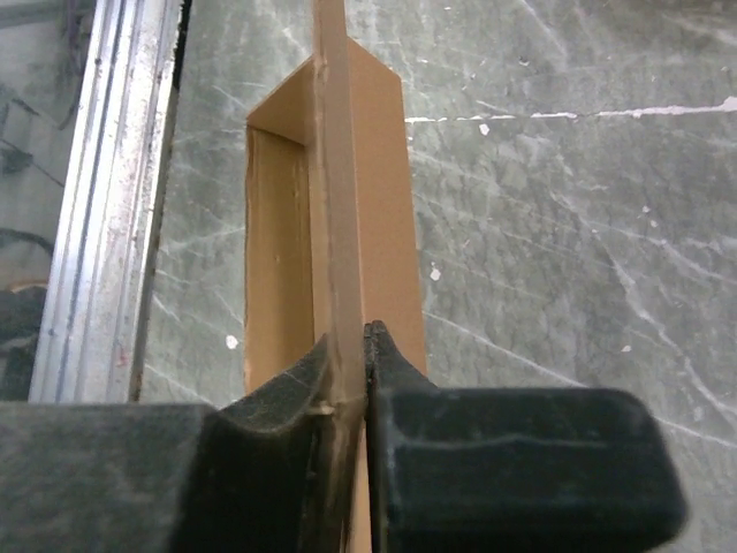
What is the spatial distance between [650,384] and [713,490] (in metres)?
0.068

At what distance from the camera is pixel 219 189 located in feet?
1.187

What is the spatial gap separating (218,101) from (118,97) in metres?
0.099

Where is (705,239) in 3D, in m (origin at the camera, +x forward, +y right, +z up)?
(0.288, 0.211, 0.022)

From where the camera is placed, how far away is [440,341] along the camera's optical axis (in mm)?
310

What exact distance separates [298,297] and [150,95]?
24.8cm

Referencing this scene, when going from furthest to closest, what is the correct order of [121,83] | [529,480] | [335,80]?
[121,83] > [335,80] > [529,480]

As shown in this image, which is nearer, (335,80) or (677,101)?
(335,80)

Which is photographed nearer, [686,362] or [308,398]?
[308,398]

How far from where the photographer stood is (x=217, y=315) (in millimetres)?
345

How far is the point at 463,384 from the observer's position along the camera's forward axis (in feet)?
0.994

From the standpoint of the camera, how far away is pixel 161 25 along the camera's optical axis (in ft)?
1.308

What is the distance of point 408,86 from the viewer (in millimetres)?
344

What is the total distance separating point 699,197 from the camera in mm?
293

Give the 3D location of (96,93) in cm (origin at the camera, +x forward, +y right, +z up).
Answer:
(39.9, -25.0, 16.0)

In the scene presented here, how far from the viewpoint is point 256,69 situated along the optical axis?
1.223 ft

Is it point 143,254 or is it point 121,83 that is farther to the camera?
point 121,83

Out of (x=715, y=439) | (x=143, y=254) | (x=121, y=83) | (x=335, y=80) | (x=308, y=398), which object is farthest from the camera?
(x=121, y=83)

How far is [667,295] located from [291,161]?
0.258 meters

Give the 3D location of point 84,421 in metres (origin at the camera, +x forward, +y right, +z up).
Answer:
(0.034, -0.022, -0.011)

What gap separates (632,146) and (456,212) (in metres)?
0.126

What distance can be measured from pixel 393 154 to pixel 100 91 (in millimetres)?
330

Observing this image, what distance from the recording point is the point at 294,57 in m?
0.368
